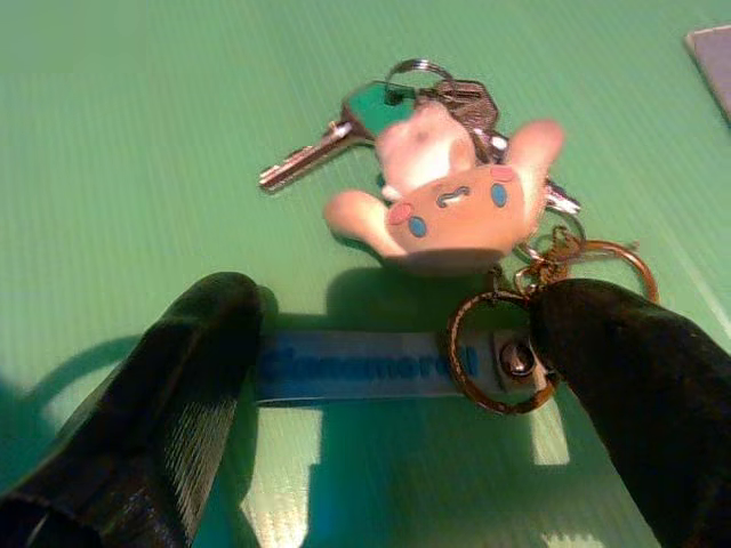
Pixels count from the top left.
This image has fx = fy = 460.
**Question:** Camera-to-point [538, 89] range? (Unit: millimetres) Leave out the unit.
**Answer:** 132

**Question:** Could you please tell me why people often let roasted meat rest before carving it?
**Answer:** Resting helps the meat keep its juices when it is cut.

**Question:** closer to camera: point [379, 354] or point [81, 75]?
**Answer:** point [379, 354]

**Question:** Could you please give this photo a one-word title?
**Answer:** Keychain

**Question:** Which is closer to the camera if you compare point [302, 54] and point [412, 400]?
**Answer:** point [412, 400]

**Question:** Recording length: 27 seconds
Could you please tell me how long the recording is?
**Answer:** 27 seconds

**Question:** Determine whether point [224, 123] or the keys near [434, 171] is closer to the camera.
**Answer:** keys near [434, 171]

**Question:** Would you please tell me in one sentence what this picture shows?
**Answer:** Two dark gripper fingers are positioned around the strap of a keychain with a cartoon character charm and some keys, on a green surface.

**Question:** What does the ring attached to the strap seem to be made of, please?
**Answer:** Gold-coloured metal

